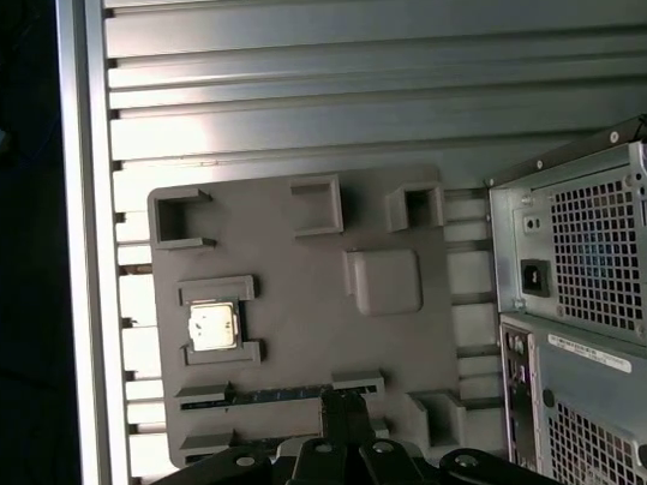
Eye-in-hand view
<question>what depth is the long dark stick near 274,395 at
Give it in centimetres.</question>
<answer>In this image, the depth of the long dark stick near 274,395 is roughly 33.7 cm.</answer>
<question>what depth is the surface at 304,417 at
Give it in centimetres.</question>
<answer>In this image, the depth of the surface at 304,417 is roughly 34.9 cm.</answer>
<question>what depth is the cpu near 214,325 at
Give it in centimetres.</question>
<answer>In this image, the depth of the cpu near 214,325 is roughly 33.5 cm.</answer>
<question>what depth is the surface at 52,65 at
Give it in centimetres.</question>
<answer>In this image, the depth of the surface at 52,65 is roughly 117.5 cm.</answer>
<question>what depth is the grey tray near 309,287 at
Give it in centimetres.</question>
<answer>In this image, the depth of the grey tray near 309,287 is roughly 35.1 cm.</answer>
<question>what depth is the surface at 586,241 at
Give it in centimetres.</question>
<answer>In this image, the depth of the surface at 586,241 is roughly 26.5 cm.</answer>
